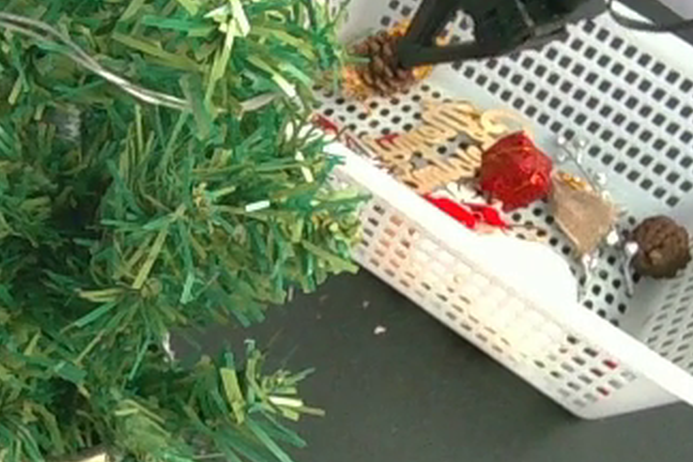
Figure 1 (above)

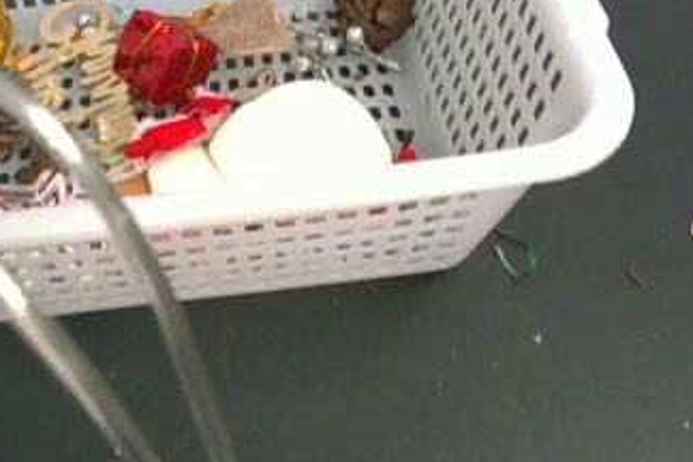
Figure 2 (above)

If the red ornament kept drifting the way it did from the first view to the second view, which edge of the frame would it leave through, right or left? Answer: left
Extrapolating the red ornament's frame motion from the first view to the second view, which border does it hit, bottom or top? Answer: top
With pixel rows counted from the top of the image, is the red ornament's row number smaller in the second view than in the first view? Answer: yes
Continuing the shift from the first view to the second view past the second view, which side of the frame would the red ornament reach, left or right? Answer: left
